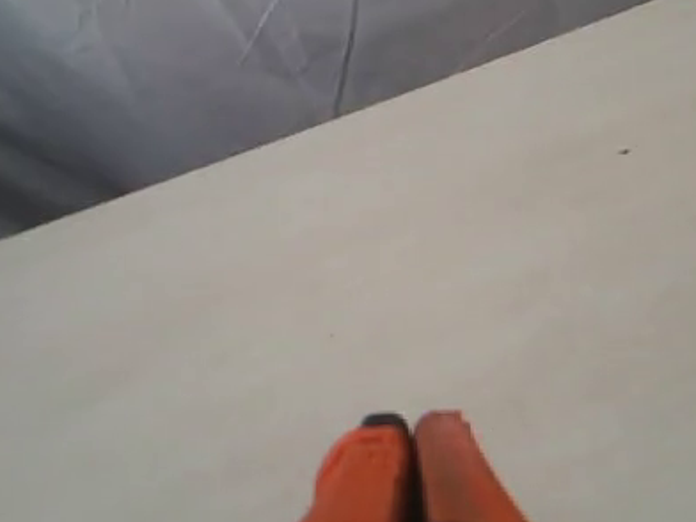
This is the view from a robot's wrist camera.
The distance between the lens and the spot at (x=281, y=446) is 424 mm.
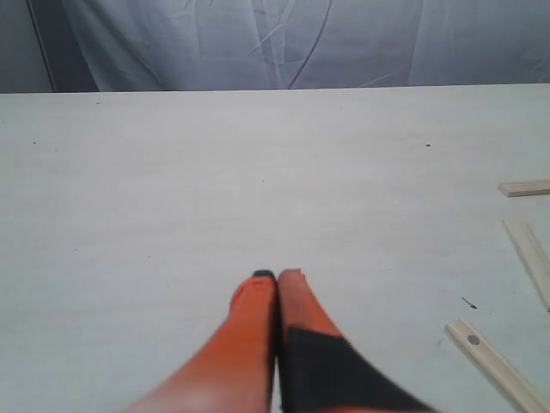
The distance between the lens and the spot at (x=238, y=53) is 789 mm.
